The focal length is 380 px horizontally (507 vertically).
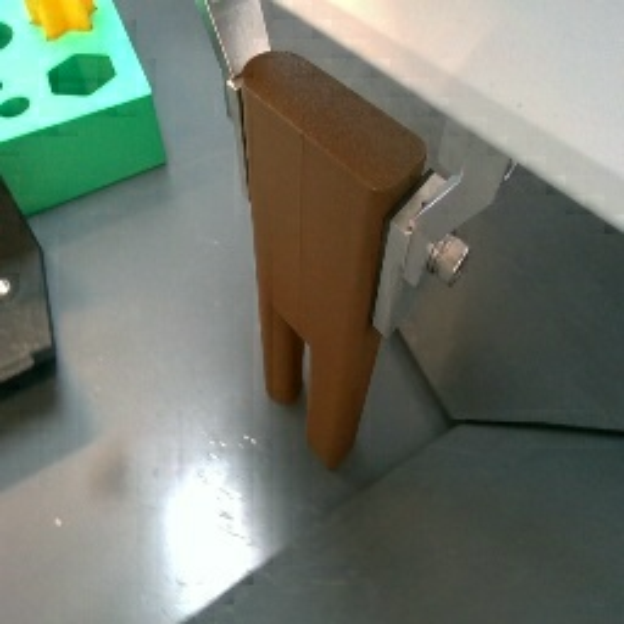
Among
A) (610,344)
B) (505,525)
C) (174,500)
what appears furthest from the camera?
(174,500)

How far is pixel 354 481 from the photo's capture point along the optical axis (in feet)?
0.71

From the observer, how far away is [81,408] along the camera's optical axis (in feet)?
0.75

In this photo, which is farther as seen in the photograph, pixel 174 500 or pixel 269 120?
pixel 174 500

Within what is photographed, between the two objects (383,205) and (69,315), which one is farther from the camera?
(69,315)

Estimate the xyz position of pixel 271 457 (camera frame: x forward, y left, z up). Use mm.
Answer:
(219, 19, -63)

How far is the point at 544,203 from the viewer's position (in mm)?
202

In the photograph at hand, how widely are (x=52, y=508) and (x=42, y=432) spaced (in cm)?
3.6

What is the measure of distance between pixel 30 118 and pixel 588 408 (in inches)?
14.68

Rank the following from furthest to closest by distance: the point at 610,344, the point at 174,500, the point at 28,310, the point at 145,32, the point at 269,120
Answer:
the point at 145,32 > the point at 28,310 > the point at 174,500 > the point at 610,344 > the point at 269,120

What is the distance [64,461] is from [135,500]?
0.05 meters

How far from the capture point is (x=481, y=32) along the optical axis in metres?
0.07

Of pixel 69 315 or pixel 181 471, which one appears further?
pixel 69 315

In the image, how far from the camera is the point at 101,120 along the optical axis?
0.28m

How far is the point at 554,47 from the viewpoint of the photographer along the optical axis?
62 millimetres

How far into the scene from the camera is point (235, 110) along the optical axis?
13.3 centimetres

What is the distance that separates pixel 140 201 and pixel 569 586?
319mm

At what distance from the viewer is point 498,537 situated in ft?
0.50

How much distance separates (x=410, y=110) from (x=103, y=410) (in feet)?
0.81

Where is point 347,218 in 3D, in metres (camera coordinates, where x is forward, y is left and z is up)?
(0.109, -0.012, 0.020)

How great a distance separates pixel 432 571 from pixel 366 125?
130 mm

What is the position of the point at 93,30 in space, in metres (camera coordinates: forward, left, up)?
(0.330, 0.185, 0.185)

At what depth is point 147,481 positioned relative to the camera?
210 millimetres
